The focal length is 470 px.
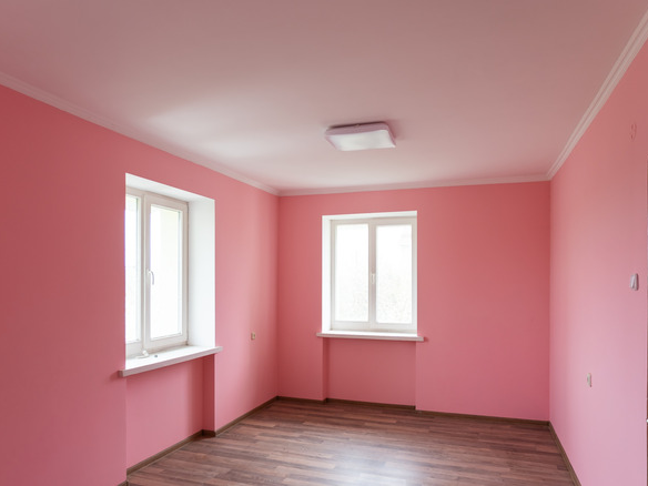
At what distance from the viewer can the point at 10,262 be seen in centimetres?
244

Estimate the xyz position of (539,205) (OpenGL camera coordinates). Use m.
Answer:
(2.22, 0.38, -4.83)

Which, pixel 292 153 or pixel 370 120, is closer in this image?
pixel 370 120

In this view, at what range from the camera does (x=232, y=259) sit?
4717mm

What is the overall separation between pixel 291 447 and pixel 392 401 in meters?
1.65

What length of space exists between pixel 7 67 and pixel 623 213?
124 inches

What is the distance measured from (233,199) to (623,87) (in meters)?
3.44

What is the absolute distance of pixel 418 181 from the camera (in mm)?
5166

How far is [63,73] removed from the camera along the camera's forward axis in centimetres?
238

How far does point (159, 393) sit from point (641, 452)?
327cm

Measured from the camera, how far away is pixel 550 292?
4.75 m

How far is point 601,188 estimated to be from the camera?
2736 millimetres

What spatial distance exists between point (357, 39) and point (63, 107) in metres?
1.87

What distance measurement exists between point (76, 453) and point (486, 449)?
3.23 meters

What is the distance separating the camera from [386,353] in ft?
17.7

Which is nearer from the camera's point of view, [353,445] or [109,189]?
[109,189]

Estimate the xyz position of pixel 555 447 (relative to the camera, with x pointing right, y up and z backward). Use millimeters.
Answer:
(2032, -1801, -4135)

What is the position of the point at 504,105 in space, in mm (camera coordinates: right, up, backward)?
(1099, 837, -2864)

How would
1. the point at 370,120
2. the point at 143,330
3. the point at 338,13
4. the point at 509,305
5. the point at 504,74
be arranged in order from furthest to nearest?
1. the point at 509,305
2. the point at 143,330
3. the point at 370,120
4. the point at 504,74
5. the point at 338,13

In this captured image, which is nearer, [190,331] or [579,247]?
[579,247]

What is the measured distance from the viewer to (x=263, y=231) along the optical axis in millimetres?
5432

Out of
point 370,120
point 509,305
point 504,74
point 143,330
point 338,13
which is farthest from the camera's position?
point 509,305

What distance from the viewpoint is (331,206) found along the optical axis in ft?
18.4
